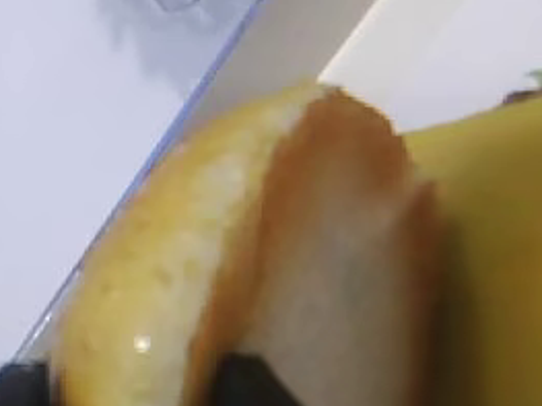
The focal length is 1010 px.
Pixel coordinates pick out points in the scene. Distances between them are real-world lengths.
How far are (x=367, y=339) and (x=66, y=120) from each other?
0.677ft

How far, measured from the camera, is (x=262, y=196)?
4.82 inches

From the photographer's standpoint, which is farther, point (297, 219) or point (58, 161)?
point (58, 161)

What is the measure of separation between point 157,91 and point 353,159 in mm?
170

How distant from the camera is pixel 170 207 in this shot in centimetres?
11.9

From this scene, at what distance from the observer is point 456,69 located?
9.37 inches

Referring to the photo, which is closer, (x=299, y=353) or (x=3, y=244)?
(x=299, y=353)

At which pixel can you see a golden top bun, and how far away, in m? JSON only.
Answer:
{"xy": [170, 306], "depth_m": 0.110}

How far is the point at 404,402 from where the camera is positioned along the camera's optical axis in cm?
17.5

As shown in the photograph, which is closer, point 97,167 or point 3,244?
point 97,167

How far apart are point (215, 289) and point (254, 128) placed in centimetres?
2.5

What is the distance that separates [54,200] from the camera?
0.341m

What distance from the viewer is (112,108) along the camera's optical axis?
32.5 cm

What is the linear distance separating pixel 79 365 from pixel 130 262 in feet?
0.043

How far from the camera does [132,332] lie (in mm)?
108

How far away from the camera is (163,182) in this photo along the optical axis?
123 mm

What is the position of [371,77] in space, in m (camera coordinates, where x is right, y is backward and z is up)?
(0.024, -0.254, 0.030)

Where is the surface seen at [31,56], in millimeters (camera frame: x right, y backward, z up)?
(-86, -359, 53)
